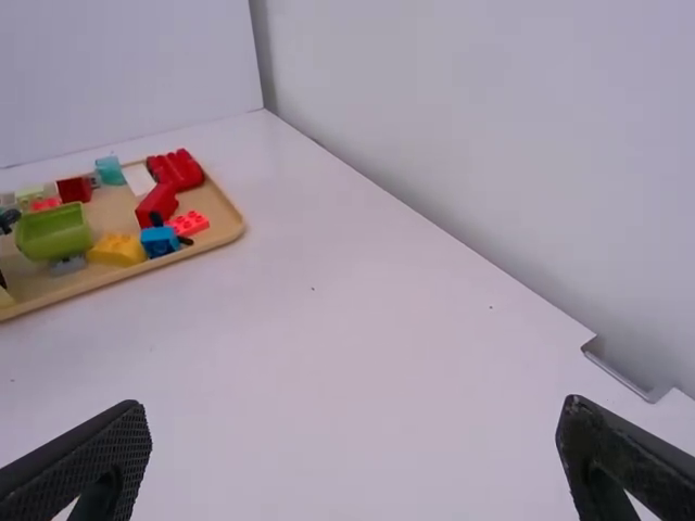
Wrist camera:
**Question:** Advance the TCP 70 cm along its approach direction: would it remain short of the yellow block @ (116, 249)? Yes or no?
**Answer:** no

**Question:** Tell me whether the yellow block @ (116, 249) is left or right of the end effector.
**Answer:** left

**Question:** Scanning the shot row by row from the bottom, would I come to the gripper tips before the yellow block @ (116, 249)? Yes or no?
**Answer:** yes

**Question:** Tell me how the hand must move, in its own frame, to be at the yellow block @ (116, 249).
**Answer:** 25.0 cm to the left, then 10.9 cm down, then 34.3 cm forward

